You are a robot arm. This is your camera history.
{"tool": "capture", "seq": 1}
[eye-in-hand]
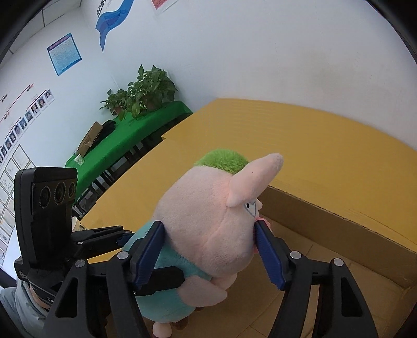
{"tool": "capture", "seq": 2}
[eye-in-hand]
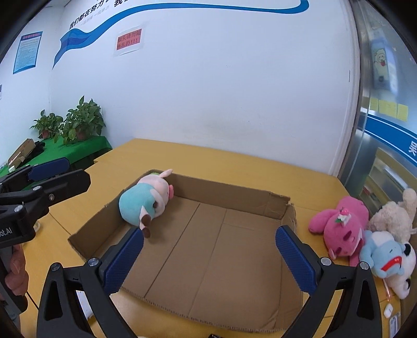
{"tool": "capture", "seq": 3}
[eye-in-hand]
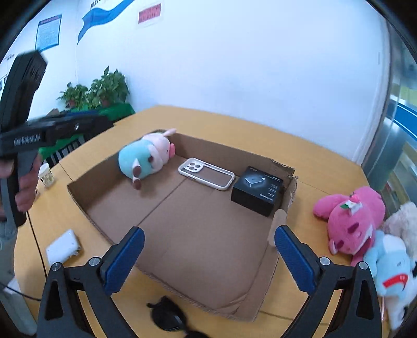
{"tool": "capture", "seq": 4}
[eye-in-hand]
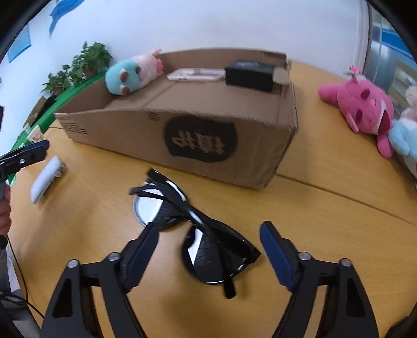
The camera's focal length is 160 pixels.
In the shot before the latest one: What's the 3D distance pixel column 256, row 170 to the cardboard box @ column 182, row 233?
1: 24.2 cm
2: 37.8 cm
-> 1
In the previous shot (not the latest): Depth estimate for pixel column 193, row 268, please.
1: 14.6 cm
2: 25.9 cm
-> 2
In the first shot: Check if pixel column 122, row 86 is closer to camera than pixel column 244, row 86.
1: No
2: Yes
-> 1
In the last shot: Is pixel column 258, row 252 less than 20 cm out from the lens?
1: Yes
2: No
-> 1
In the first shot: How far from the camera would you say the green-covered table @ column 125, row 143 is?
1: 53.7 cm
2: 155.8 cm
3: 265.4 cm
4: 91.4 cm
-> 4
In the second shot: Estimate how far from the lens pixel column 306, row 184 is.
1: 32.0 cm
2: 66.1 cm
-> 2
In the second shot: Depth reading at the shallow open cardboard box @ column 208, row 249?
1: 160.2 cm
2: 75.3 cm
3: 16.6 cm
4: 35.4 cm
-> 4
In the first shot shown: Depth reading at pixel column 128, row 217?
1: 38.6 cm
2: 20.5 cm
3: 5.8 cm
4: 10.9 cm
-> 1
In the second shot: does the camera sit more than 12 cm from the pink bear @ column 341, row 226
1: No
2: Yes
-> 2
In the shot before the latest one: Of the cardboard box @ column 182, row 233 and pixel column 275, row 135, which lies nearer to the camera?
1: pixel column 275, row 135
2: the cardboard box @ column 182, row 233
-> 2
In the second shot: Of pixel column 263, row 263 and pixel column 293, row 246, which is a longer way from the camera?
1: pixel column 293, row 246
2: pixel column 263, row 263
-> 2
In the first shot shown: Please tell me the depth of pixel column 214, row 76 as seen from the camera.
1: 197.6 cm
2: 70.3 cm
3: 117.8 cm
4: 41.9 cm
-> 2
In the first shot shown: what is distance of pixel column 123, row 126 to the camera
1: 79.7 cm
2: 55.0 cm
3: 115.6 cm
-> 3
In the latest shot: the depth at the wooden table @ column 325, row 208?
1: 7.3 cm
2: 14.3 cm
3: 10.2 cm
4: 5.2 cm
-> 2
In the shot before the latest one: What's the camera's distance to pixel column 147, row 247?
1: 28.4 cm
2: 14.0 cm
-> 1
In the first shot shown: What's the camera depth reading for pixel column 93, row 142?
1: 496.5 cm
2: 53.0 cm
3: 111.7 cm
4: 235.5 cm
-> 3
